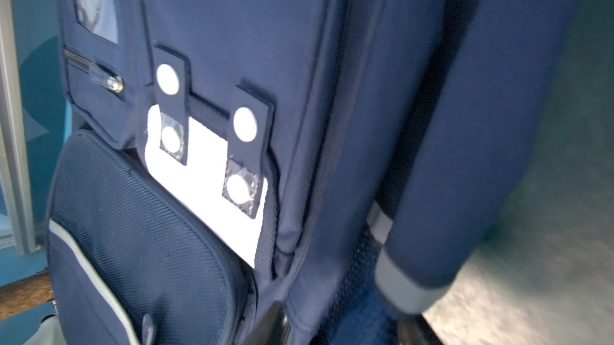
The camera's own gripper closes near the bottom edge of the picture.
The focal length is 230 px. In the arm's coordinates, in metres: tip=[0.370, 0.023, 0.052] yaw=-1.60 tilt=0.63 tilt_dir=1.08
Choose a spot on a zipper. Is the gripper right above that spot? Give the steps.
Zipper: pixel (101, 76)
Spot straight below the gripper: (338, 318)
Gap right in the picture ≈ -0.195 m
Gap up in the picture ≈ 0.108 m
Picture right, in the arm's axes = (cos(yaw), sin(yaw)) = (cos(-1.60), sin(-1.60)) = (-0.029, -1.000)
Picture up, in the arm's axes = (-sin(yaw), cos(yaw)) = (1.000, -0.029)
Move = gap right × picture right + gap up × picture up = -0.195 × (-0.029, -1.000) + 0.108 × (1.000, -0.029) = (0.114, 0.192) m
Goal = tip + move = (0.370, 0.023) + (0.114, 0.192) = (0.484, 0.215) m
Distance to move = √(0.114² + 0.192²) = 0.223 m
Lined up (within 0.02 m)? 0.223 ≥ 0.02, so no
